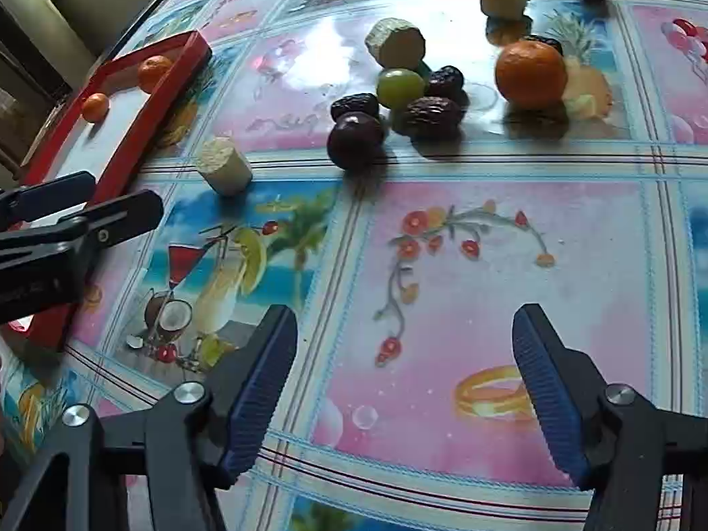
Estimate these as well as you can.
Question: On a slide of this picture viewed from its reverse side, which way from the dark plum is the big orange @ (531,74), right or left?
Answer: Left.

Question: If I poke the big orange @ (531,74) on its right side, will it slide toward the centre of the photo?
Answer: Yes.

